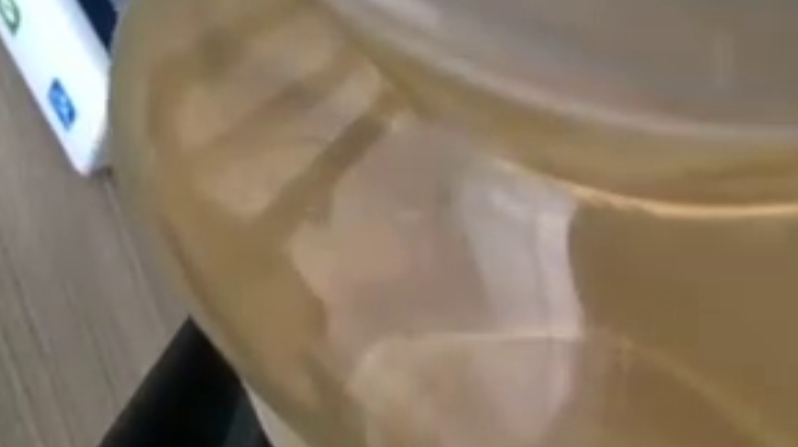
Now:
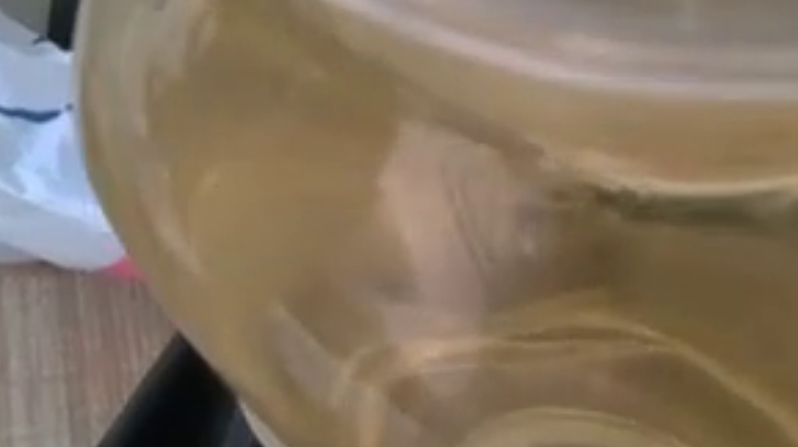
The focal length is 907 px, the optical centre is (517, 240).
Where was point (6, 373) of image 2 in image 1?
out of view
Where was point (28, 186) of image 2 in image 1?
out of view
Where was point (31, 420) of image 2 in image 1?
out of view
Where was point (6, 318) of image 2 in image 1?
out of view
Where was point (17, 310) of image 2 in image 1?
out of view
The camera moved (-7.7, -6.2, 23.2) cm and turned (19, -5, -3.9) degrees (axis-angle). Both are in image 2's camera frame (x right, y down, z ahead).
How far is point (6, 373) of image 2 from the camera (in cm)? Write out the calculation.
Same point in image 1: out of view, so can't triangulate
Depth ≈ 21.4 cm
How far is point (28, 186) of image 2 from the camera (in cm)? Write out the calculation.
Same point in image 1: out of view, so can't triangulate
Depth ≈ 19.4 cm
